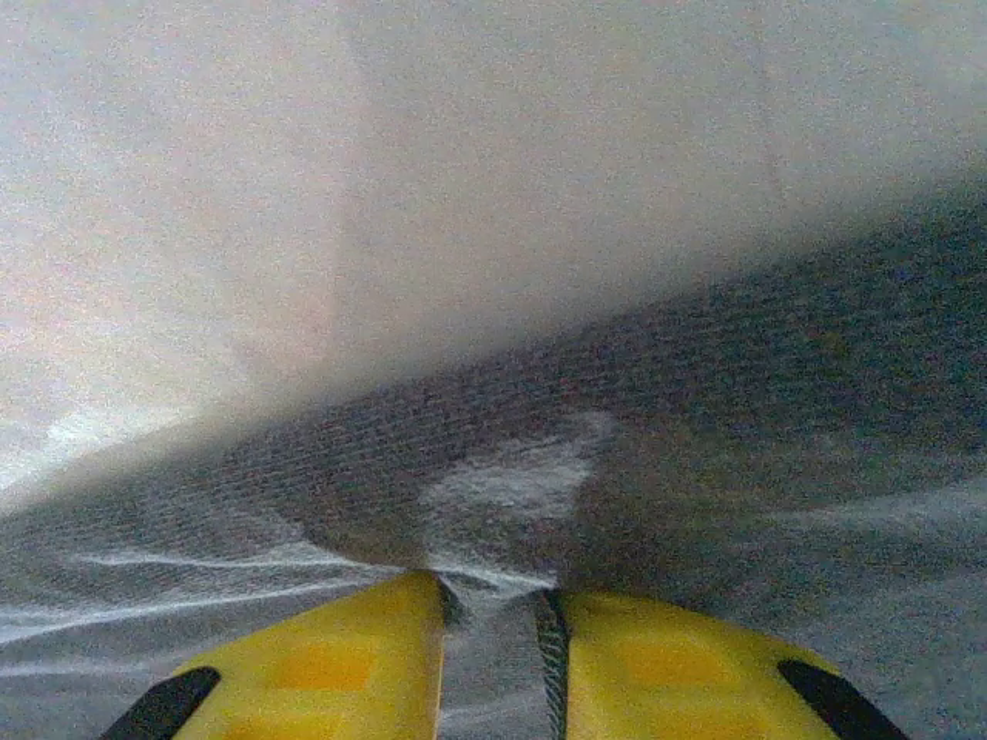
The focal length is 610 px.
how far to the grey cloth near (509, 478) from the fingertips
3.3 cm
